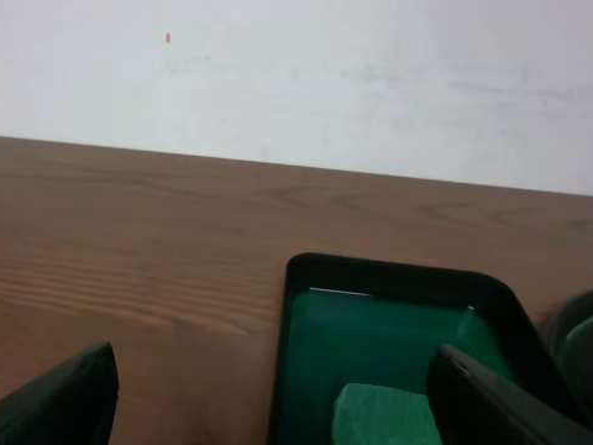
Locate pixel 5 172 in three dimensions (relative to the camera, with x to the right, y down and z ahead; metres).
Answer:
(-0.394, -0.068, 0.517)

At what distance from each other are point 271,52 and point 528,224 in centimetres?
40.6

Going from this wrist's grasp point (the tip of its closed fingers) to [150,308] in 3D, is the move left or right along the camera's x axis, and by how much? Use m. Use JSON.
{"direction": "left", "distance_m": 0.119}

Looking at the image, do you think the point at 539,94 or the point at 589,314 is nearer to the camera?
the point at 589,314

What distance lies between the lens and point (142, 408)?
0.846 ft

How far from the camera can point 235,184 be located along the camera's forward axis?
0.55m

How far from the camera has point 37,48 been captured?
540 millimetres

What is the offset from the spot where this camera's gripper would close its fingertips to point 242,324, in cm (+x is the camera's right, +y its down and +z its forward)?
(-3.8, 5.1, 23.7)

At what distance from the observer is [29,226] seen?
417mm

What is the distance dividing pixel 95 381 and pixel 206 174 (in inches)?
19.84

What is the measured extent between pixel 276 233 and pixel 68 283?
0.22 metres

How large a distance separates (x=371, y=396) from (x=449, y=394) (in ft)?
0.58

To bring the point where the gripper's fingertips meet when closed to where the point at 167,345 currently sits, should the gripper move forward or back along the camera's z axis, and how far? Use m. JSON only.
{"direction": "forward", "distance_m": 0.209}

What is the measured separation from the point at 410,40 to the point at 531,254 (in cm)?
30.3

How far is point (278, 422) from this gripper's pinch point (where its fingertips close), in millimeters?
185

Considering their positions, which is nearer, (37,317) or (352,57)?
(37,317)

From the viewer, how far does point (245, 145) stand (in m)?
0.61

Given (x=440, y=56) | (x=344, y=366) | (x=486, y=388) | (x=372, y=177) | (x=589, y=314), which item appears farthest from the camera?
(x=372, y=177)

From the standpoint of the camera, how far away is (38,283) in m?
0.34

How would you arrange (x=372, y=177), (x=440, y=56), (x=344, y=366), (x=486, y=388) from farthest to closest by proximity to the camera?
(x=372, y=177)
(x=440, y=56)
(x=344, y=366)
(x=486, y=388)

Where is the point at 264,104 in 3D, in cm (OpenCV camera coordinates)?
(-4.6, -16.9, 57.4)

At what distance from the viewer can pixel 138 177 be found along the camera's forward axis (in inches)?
21.37

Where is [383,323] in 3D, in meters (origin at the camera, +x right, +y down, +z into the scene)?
(0.074, 0.086, 0.347)

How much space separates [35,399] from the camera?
63mm

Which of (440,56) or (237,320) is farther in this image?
(440,56)

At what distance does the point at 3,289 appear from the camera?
0.33 metres

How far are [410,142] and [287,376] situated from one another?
42.1cm
